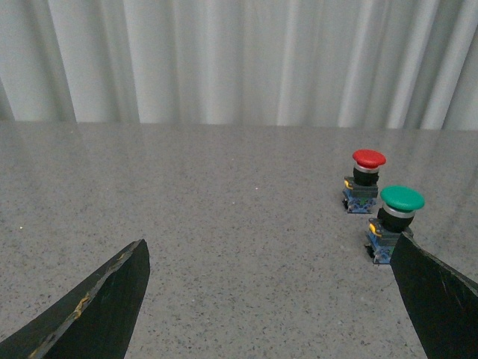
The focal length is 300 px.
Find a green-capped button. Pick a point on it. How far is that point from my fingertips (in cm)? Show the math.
Where the fingertips would meet: at (269, 238), depth ~ 10.2 cm
Green-capped button: at (402, 199), depth ~ 27.5 cm
Ahead = object depth - fingertip depth = 27.5 - 10.2 = 17.3 cm
Right of the fingertips ~ 14.2 cm
Down from the fingertips ~ -0.4 cm
Distance = sqrt(ahead**2 + right**2 + down**2) = sqrt(17.3**2 + 14.2**2 + (-0.4)**2) = 22.4 cm
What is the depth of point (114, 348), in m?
0.08
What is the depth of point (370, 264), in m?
0.30
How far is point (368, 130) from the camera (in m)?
0.67
